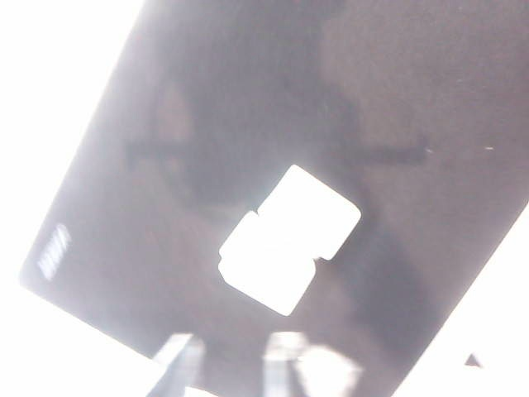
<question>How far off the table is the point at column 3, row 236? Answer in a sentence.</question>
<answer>It's 0 mm up.</answer>
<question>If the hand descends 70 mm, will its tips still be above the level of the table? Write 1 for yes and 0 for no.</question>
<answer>1</answer>
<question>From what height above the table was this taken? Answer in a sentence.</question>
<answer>The camera is at 252 mm.</answer>
